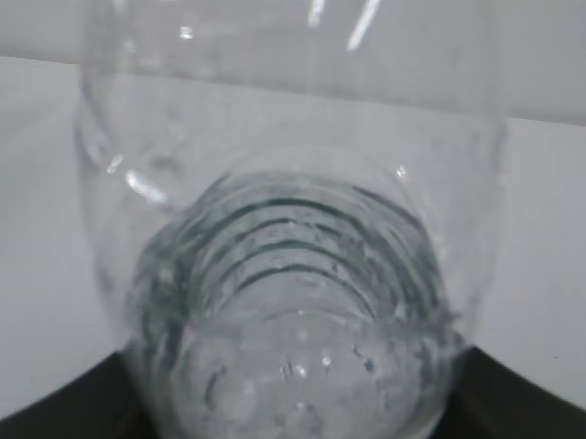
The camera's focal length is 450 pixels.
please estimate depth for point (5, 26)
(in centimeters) 49.6
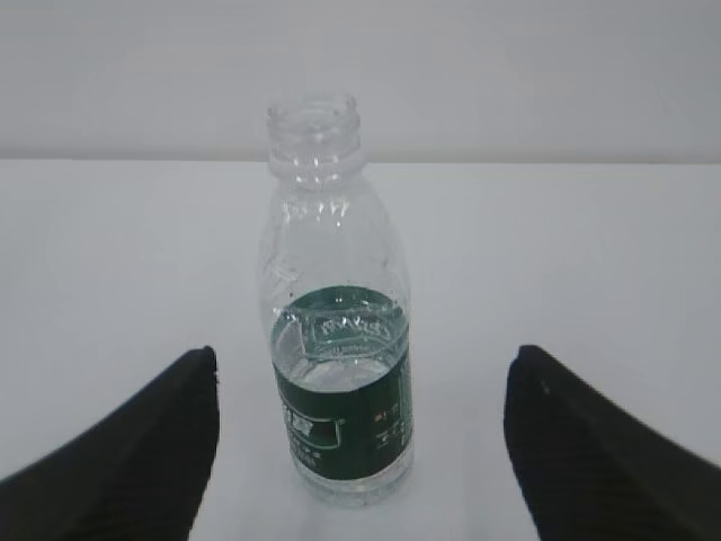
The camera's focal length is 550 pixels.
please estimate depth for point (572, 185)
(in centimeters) 38.4
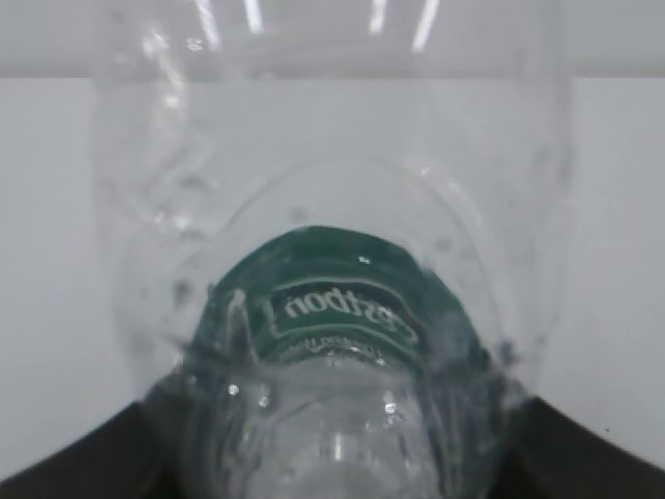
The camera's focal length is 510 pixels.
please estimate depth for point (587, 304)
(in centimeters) 20.2
